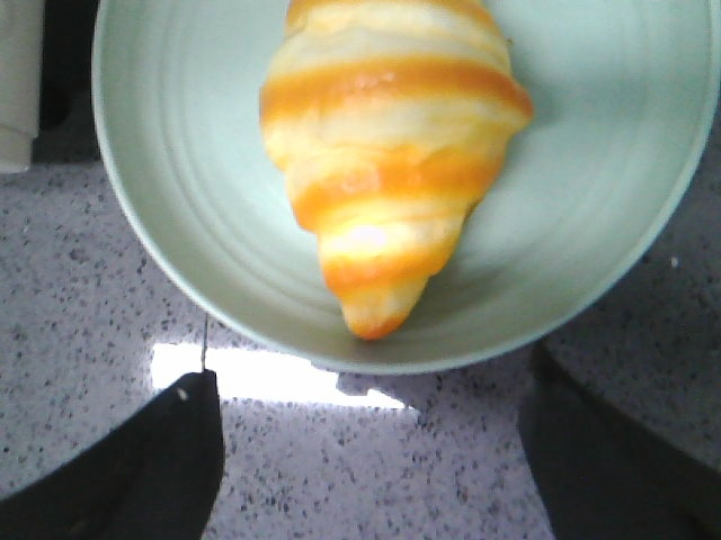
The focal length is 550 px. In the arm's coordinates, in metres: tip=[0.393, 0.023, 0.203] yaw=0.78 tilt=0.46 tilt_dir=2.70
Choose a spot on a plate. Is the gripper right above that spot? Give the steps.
Plate: at (620, 73)
Where the gripper would land: (399, 372)
Error right in the image ≈ 0.072 m
Error up in the image ≈ 0.094 m
Image right, in the arm's axes = (cos(yaw), sin(yaw)) = (cos(0.78), sin(0.78)) = (0.711, 0.703)
Image up, in the arm's axes = (-sin(yaw), cos(yaw)) = (-0.703, 0.711)
Move = error right × image right + error up × image up = 0.072 × (0.711, 0.703) + 0.094 × (-0.703, 0.711) = (-0.015, 0.117) m
Goal = tip + move = (0.393, 0.023) + (-0.015, 0.117) = (0.378, 0.140) m
Length of the move = √((-0.015)² + 0.117²) = 0.118 m
Lined up (within 0.02 m)? 0.118 ≥ 0.02, so no
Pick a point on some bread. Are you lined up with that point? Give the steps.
Bread: at (394, 106)
Where the gripper would land: (399, 372)
Error right in the image ≈ 0.004 m
Error up in the image ≈ 0.074 m
Image right, in the arm's axes = (cos(yaw), sin(yaw)) = (cos(0.78), sin(0.78)) = (0.711, 0.703)
Image up, in the arm's axes = (-sin(yaw), cos(yaw)) = (-0.703, 0.711)
Move = error right × image right + error up × image up = 0.004 × (0.711, 0.703) + 0.074 × (-0.703, 0.711) = (-0.049, 0.055) m
Goal = tip + move = (0.393, 0.023) + (-0.049, 0.055) = (0.344, 0.078) m
Length of the move = √((-0.049)² + 0.055²) = 0.074 m
Lined up (within 0.02 m)? 0.074 ≥ 0.02, so no
